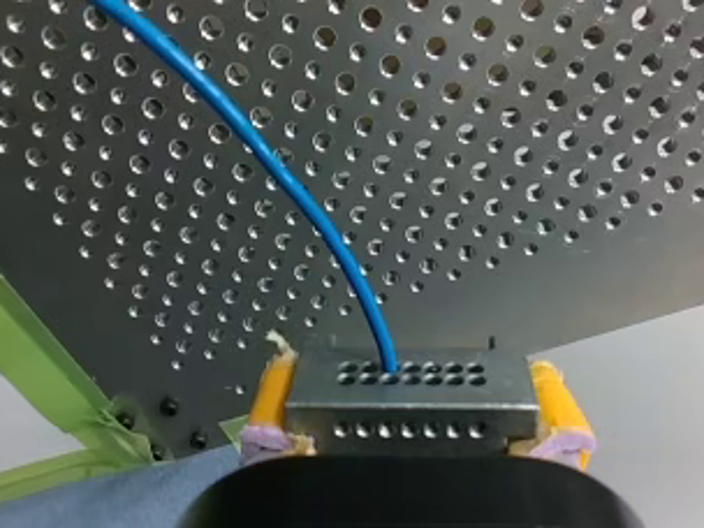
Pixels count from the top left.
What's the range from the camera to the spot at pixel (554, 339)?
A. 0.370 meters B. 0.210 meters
A
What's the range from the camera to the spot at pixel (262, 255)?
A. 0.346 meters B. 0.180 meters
A
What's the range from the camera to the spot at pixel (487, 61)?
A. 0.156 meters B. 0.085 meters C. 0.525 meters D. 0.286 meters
D
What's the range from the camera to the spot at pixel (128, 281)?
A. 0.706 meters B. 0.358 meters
B
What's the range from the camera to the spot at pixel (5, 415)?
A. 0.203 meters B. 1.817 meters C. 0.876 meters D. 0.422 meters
D
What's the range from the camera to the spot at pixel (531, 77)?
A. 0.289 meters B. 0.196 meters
A
